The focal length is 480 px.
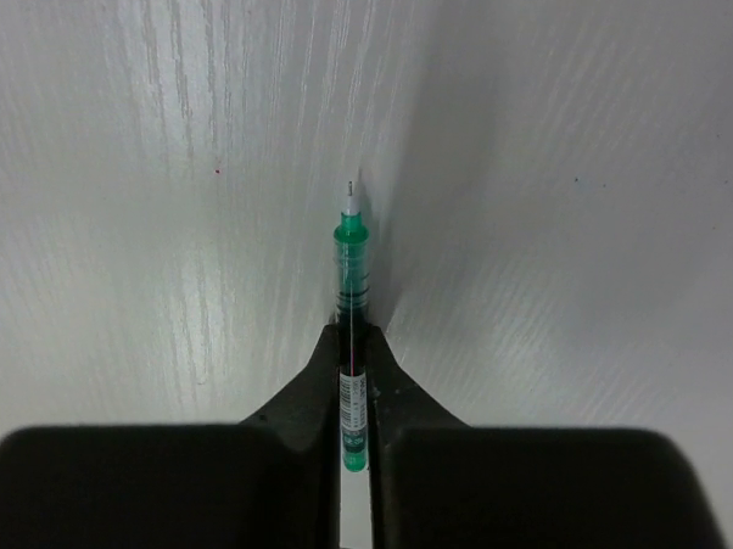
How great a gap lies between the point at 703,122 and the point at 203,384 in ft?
0.541

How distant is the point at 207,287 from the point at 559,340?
0.358 feet

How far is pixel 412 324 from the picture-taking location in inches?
5.79

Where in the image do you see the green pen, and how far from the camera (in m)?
[353, 264], 0.126 m

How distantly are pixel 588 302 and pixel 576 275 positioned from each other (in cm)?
1.2

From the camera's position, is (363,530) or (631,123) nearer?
(631,123)

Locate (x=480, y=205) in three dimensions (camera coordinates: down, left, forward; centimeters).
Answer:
(-1.7, -2.9, 12.0)

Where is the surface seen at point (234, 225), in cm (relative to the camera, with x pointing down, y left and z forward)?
(-1.3, 3.5, 12.6)

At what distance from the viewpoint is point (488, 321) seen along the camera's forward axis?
0.477 ft

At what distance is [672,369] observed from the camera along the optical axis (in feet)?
0.513

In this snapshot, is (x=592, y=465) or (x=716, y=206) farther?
(x=716, y=206)

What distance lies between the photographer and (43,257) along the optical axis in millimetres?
135

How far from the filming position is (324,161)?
114 millimetres

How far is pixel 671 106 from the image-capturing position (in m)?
0.103

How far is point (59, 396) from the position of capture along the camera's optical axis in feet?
0.586

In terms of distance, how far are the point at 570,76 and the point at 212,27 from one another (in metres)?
0.075

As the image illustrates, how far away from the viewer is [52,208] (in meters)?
0.125

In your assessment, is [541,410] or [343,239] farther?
[541,410]
